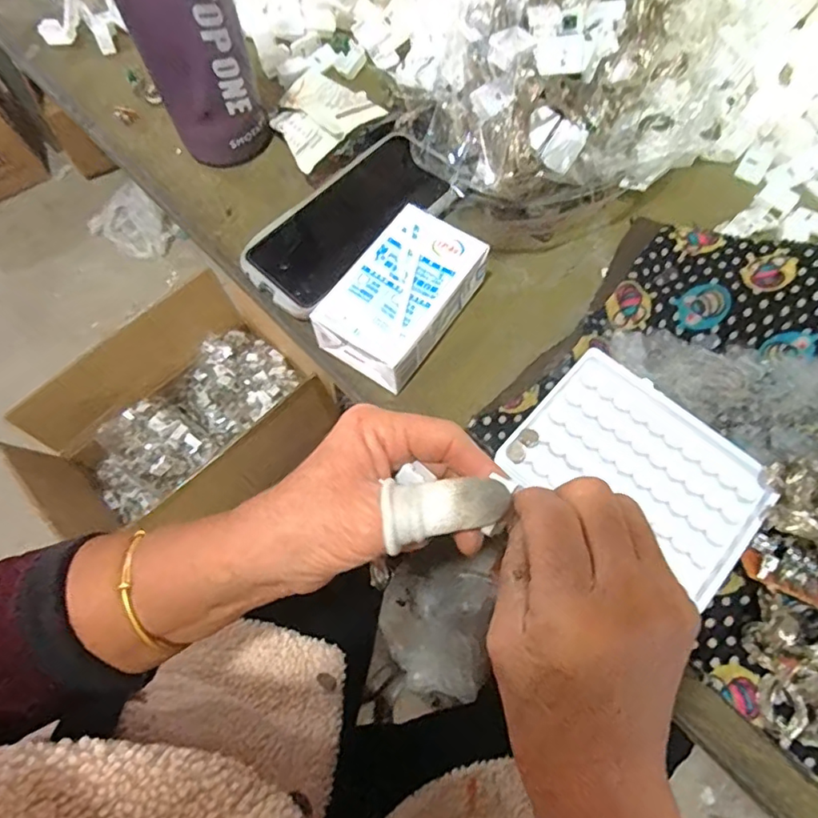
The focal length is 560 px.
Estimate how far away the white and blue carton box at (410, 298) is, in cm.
36.7
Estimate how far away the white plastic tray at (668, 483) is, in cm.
32.2
